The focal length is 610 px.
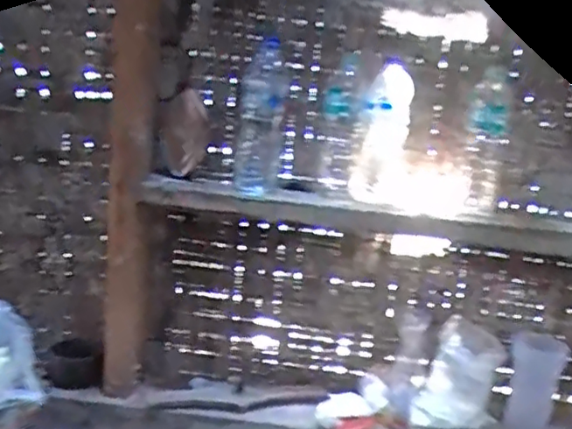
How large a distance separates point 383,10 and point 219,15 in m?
0.262

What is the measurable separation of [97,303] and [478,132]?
0.712 m

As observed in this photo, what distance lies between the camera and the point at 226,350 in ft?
3.573

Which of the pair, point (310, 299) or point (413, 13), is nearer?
point (413, 13)

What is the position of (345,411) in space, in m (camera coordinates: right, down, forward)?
(0.099, 0.325, 1.010)

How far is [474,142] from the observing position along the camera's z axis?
96.9 centimetres

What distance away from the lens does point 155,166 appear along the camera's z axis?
1006 mm

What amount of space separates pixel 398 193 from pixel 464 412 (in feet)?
1.286

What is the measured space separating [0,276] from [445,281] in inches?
30.88

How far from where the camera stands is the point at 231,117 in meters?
1.002

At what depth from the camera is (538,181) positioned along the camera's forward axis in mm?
1018

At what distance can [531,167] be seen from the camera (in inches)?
39.79

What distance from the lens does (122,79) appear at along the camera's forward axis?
0.978 m

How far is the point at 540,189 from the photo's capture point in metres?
1.018

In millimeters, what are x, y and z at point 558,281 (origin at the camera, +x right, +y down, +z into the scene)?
(461, 113, 1034)

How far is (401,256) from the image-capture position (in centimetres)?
104.6

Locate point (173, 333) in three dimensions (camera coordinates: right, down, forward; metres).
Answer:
(-0.199, 0.210, 1.082)

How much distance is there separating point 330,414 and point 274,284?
235 mm

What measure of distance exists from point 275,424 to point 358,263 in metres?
0.302
